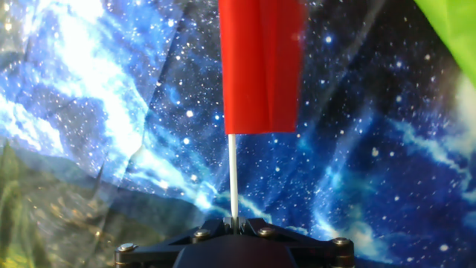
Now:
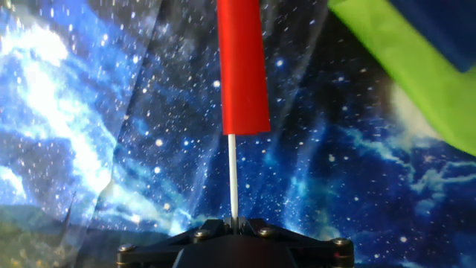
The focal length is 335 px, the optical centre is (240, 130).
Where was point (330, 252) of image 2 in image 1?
on the gripper
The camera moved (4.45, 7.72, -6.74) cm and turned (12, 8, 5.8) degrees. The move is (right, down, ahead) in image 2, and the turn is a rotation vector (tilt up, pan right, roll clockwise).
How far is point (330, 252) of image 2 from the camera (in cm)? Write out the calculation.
In image 1: it moves with the camera, so can't triangulate
Depth ≈ 12.9 cm
